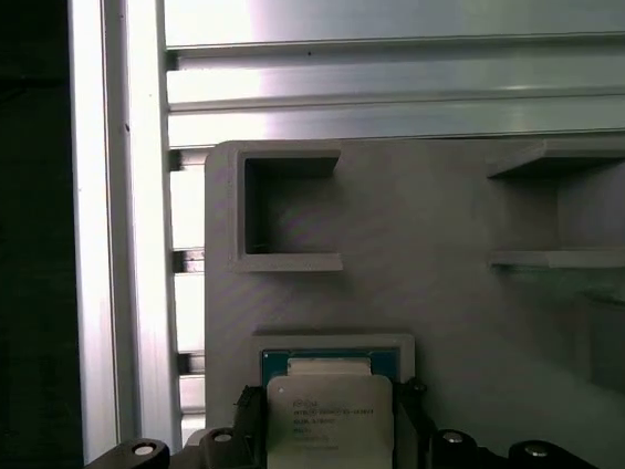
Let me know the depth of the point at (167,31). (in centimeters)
17.3 cm
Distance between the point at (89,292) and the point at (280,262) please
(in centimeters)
8.9 cm
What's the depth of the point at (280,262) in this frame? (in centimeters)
12.7 cm
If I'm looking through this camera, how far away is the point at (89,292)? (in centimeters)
16.8 cm
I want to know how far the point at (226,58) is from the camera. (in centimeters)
17.6 cm
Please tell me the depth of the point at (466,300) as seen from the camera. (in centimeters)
16.8 cm
